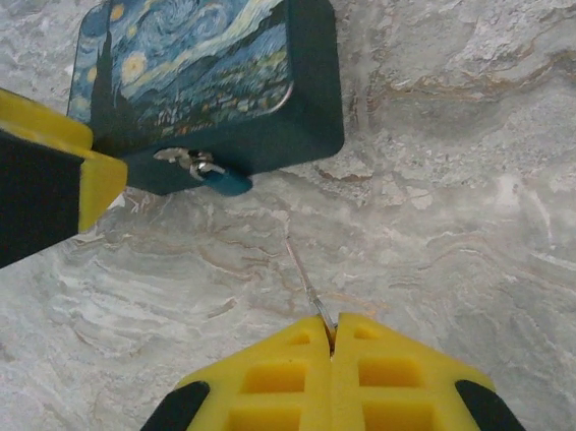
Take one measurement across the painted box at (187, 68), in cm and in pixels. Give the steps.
Actual span ~ 18.8 cm
Endpoints: (68, 96), (336, 35)
Span in pixels = sqrt((336 - 68)**2 + (96 - 35)**2) = 275 px
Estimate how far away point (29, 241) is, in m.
0.166
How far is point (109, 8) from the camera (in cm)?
27.7
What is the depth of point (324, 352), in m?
0.073
